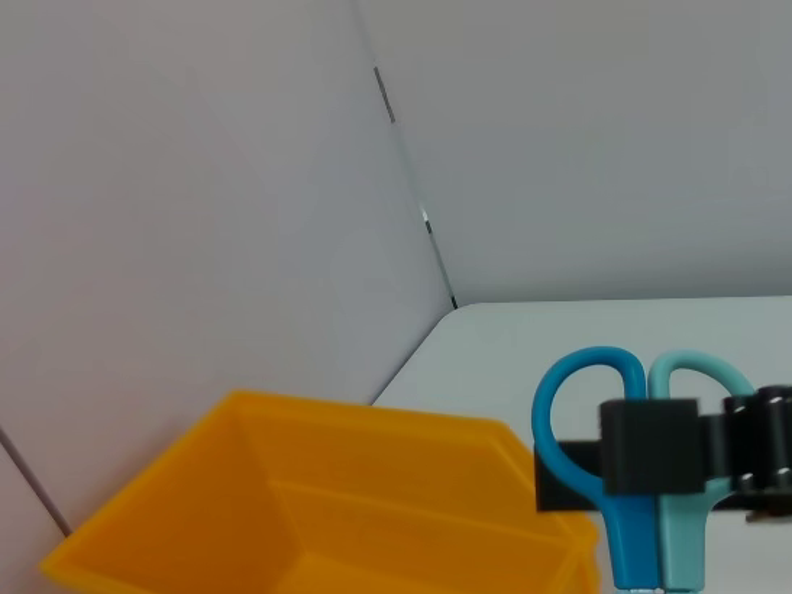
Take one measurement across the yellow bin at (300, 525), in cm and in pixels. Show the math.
Real span ≈ 25.3 cm
Opposite edges: (61, 544), (592, 544)
Span in the image = 592 - 61 = 531 px
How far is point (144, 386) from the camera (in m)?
0.51
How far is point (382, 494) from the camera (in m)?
0.47
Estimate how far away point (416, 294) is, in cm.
76.4
